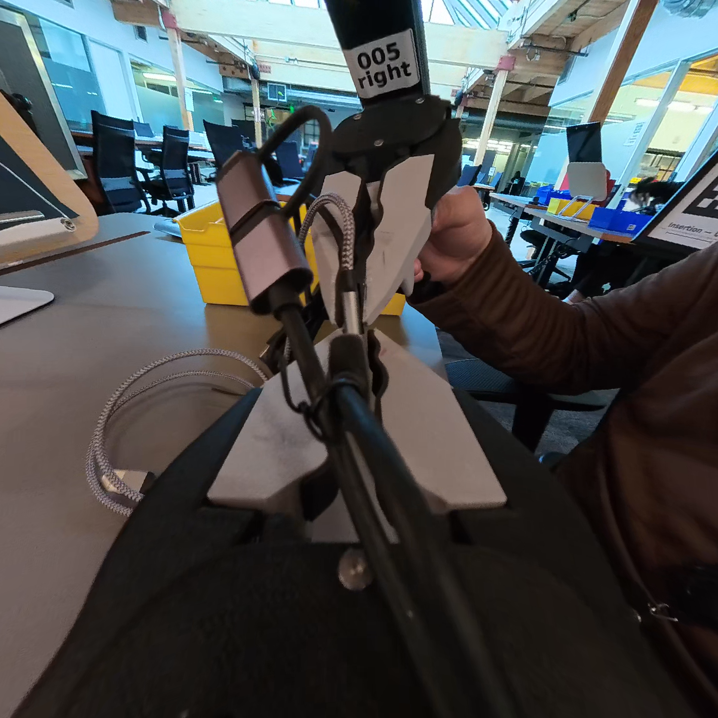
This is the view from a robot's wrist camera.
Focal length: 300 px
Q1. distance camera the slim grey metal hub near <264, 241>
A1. 2.9 inches.

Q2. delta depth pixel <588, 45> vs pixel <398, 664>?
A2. 187.0 inches.

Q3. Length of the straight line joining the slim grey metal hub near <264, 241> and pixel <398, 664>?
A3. 3.3 inches.

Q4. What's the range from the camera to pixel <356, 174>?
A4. 7.2 inches.

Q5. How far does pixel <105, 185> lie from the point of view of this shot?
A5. 85.3 inches.

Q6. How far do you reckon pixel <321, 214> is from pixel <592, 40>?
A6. 298.6 inches.

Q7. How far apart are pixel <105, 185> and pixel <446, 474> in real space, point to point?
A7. 120.8 inches.

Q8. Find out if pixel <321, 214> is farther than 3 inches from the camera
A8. Yes.

